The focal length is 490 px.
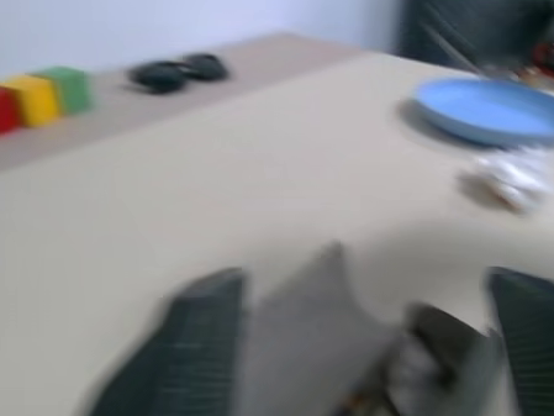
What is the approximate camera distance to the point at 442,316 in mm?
241

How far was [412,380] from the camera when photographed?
0.216 m

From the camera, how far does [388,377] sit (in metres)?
0.223

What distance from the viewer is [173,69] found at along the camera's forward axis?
64.6 cm

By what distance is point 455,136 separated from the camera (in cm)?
52.6

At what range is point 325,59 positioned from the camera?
2.638 ft

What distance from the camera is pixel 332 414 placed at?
0.214m

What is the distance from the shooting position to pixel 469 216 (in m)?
0.380
